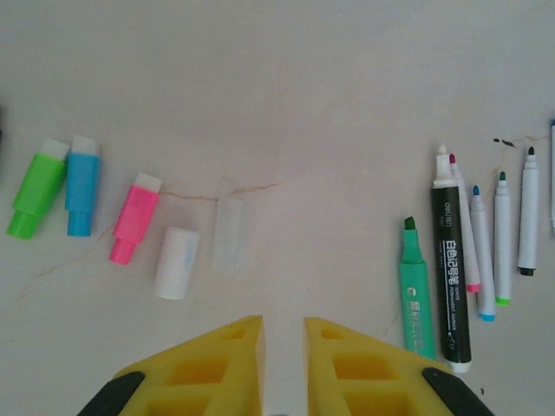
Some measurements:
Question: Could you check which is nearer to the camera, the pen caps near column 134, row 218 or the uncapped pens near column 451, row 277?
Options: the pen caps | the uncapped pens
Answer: the pen caps

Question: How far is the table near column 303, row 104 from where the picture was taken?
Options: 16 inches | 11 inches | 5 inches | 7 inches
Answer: 7 inches

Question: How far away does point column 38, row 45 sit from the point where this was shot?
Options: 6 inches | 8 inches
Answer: 6 inches

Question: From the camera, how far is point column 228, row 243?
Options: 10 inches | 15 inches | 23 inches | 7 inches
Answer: 7 inches

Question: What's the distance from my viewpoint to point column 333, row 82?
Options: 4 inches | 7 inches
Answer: 7 inches

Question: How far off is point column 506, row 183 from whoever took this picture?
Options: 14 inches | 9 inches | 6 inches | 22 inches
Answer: 9 inches

